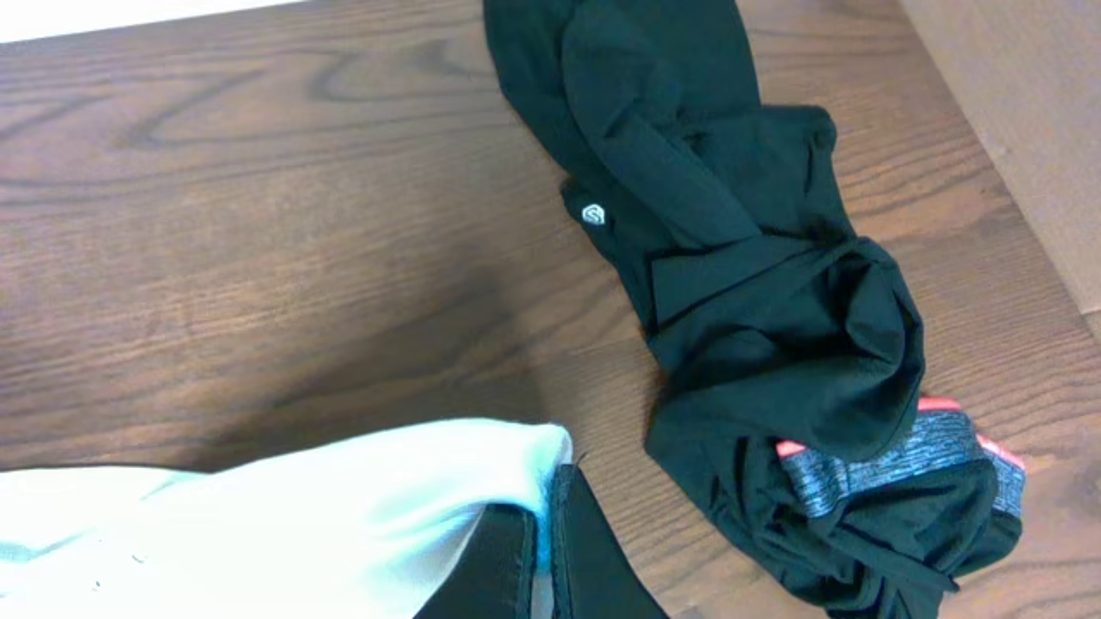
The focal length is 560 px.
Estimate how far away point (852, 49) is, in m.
0.514
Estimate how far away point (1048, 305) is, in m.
0.455
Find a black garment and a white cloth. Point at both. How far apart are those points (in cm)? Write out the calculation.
Black garment: at (769, 298), depth ≈ 37.2 cm
White cloth: at (128, 547), depth ≈ 31.6 cm
Offset across the image ≈ 41.4 cm
Depth offset = 37.2 − 31.6 = 5.6 cm
Total distance = √(offset across the image² + depth offset²) = √(41.4² + 5.6²) = 41.8 cm
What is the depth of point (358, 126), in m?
0.436
